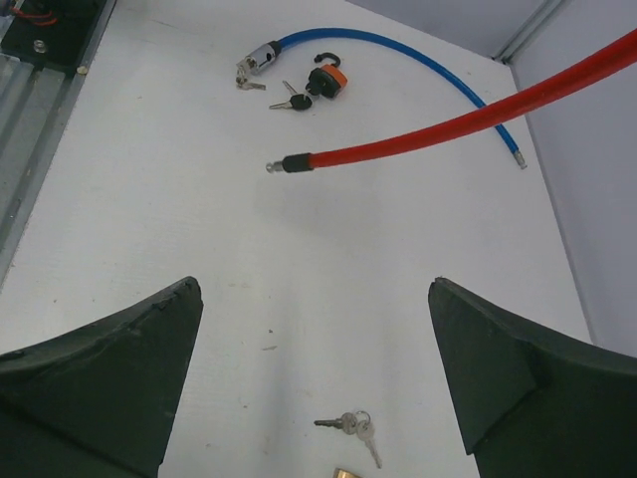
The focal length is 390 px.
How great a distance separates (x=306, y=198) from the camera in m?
0.469

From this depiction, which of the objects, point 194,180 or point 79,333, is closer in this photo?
point 79,333

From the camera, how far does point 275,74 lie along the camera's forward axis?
538 millimetres

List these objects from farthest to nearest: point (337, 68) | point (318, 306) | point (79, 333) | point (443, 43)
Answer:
point (443, 43)
point (337, 68)
point (318, 306)
point (79, 333)

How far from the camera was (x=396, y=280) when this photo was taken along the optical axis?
1.532 feet

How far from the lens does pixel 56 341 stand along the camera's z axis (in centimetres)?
8.7

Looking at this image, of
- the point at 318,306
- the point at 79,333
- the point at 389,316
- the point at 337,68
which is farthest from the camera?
the point at 337,68

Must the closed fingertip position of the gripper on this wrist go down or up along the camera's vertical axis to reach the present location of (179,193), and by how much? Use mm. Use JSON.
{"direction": "up", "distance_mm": 69}

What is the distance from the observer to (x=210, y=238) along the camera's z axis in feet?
1.323

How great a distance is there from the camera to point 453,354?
125 mm

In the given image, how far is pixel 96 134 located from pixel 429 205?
416mm

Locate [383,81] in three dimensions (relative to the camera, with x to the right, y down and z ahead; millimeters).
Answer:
(102, -258, 620)

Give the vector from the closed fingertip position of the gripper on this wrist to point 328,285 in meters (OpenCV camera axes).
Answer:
(0.011, 0.031, 0.281)

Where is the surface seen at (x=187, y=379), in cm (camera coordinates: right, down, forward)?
(-11.7, 12.2, 34.1)

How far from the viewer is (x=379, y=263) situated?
468 mm

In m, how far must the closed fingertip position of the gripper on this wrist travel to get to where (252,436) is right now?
0.253

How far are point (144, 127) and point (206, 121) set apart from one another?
7.0 cm

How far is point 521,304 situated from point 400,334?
0.205 meters

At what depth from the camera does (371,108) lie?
22.93 inches

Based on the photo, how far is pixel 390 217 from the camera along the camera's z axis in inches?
19.89

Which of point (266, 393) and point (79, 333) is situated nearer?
point (79, 333)

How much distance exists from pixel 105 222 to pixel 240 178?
148 mm

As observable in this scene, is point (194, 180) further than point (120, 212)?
Yes

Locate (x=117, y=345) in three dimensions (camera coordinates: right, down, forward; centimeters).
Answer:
(-4.6, 2.3, 8.7)

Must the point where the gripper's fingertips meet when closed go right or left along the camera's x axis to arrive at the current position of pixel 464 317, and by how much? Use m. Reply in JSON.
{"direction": "right", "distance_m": 0.045}

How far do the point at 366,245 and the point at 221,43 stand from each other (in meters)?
0.340

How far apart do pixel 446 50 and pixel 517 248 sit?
41.1 cm
